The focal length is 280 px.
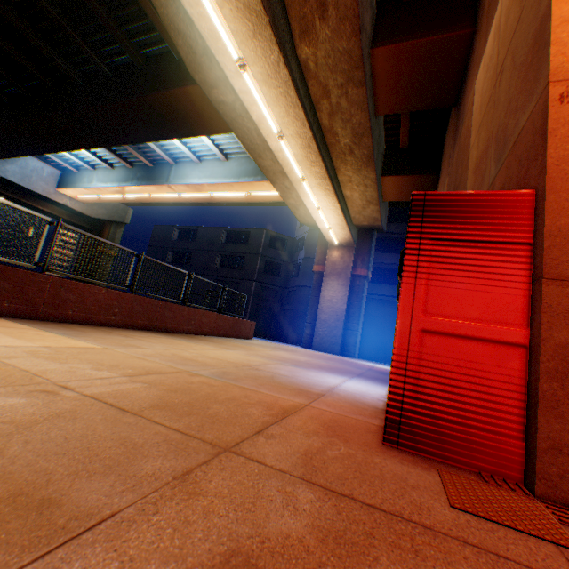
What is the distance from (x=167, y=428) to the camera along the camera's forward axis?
1.65m

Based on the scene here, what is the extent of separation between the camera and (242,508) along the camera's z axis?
106cm

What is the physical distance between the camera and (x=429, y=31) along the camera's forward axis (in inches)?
254

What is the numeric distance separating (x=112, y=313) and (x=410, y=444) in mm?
7486

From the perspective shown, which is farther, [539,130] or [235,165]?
[235,165]

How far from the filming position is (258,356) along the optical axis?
6656mm

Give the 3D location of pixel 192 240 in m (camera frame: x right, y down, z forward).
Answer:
(-11.77, -5.63, 36.38)

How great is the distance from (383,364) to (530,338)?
42.8 ft

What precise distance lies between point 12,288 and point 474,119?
891 cm

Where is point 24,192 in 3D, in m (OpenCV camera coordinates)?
(-18.00, -6.37, 19.69)

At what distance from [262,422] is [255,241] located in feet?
101

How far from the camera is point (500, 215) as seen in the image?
2156 millimetres

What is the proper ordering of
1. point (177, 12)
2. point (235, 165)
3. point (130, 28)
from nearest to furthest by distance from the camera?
point (177, 12) → point (130, 28) → point (235, 165)

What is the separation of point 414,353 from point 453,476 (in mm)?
778

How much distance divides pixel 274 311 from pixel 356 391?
27.5m

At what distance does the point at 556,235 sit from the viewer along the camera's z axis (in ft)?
6.12

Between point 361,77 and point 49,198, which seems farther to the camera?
point 49,198

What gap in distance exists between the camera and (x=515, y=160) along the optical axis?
260cm

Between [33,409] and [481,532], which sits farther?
[33,409]

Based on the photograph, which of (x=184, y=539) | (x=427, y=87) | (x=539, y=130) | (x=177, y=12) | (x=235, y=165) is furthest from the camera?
(x=235, y=165)

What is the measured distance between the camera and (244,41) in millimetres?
5719

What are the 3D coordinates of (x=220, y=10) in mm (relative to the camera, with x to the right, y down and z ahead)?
(-1167, -5035, 5223)

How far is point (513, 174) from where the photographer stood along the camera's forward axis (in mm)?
2600
